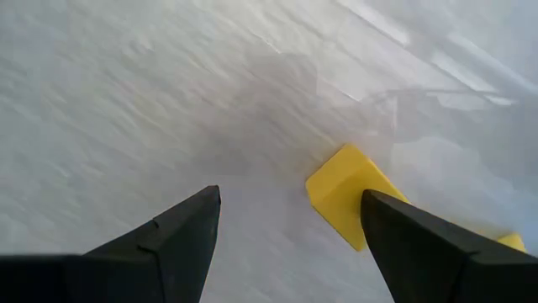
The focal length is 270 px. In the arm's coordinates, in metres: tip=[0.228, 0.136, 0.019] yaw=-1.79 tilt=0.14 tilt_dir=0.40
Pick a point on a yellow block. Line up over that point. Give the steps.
Yellow block: pixel (349, 200)
Going straight down, the gripper lands at: (294, 176)
Error right in the picture: about 0.022 m
Error up in the picture: about 0.000 m
Picture right, in the arm's axes = (cos(yaw), sin(yaw)) = (cos(-1.79), sin(-1.79)) = (-0.217, -0.976)
Picture up, in the arm's axes = (-sin(yaw), cos(yaw)) = (0.976, -0.217)
Move = error right * picture right + error up * picture up = 0.022 * (-0.217, -0.976) + 0.000 * (0.976, -0.217) = (-0.005, -0.021) m
Target = tip + move = (0.228, 0.136) + (-0.005, -0.021) = (0.223, 0.115) m
Length of the move = sqrt((-0.005)^2 + (-0.021)^2) = 0.022 m
Lined up before moving (within 0.02 m)? 0.022 >= 0.02, so no
